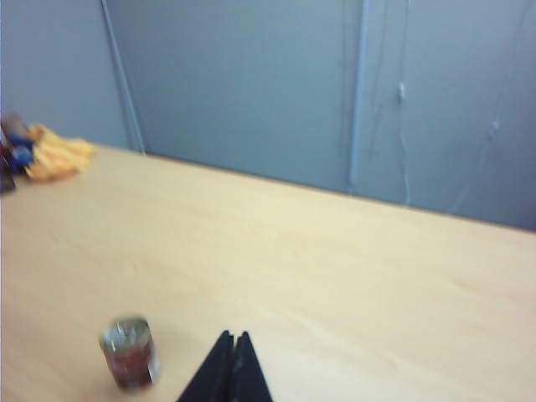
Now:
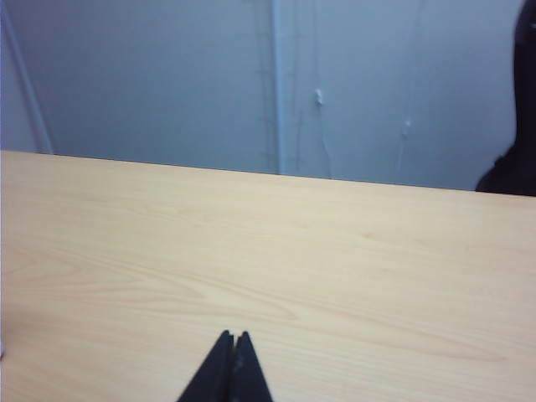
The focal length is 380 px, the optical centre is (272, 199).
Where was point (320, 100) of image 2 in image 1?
[402, 95]
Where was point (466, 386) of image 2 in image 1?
out of view
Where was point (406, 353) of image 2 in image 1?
out of view
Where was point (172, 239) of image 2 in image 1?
[277, 268]
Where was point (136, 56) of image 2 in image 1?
[221, 43]
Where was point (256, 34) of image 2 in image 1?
[341, 25]
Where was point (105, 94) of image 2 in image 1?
[189, 78]
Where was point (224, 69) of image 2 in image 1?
[305, 58]
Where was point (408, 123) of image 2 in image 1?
[496, 124]
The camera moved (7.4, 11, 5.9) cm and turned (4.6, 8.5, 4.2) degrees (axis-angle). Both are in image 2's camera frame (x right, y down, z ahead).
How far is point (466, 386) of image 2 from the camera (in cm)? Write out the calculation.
Same point in image 1: out of view, so can't triangulate
Depth ≈ 32.8 cm
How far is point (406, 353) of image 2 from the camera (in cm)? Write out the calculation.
Same point in image 1: out of view, so can't triangulate
Depth ≈ 36.3 cm
